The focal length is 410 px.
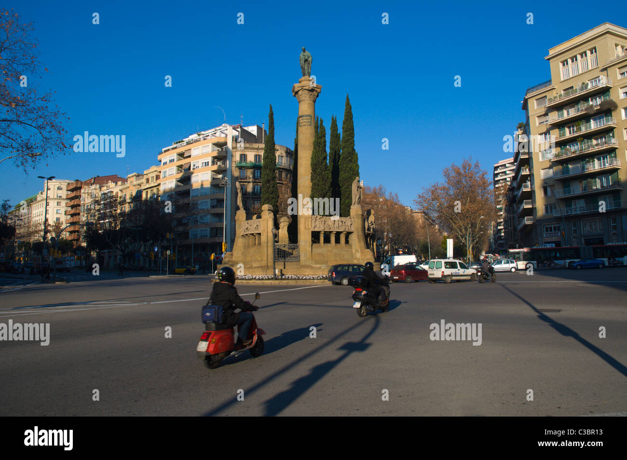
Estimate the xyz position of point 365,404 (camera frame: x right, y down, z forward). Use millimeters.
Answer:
(550, 1853, 4355)

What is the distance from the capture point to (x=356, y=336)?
8.57m

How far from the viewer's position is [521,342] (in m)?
7.50

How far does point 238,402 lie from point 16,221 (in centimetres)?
6815

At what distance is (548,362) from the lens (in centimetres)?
598

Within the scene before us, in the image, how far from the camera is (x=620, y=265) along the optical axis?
43.1m

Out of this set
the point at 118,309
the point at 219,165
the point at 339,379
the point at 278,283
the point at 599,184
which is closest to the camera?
the point at 339,379

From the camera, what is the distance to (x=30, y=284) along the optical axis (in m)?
32.8

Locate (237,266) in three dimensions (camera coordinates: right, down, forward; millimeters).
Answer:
(-6472, 3062, 34750)

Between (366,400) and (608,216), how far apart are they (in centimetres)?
5526

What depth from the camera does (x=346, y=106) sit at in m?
39.8

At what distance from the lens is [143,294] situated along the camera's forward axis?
806 inches

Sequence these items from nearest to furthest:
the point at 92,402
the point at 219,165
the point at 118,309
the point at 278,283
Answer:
the point at 92,402 → the point at 118,309 → the point at 278,283 → the point at 219,165

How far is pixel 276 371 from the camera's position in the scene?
5.83 meters

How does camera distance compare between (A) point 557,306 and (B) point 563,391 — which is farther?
(A) point 557,306

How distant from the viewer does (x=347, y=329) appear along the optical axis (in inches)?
371

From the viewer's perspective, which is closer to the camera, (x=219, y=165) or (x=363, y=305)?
(x=363, y=305)

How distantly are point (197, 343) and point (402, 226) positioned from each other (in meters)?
63.6

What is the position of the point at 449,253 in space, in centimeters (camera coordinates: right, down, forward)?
(1180, 201, 3569)

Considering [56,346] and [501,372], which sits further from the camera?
[56,346]

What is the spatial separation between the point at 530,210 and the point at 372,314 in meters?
60.0

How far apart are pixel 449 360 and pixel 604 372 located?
6.41ft
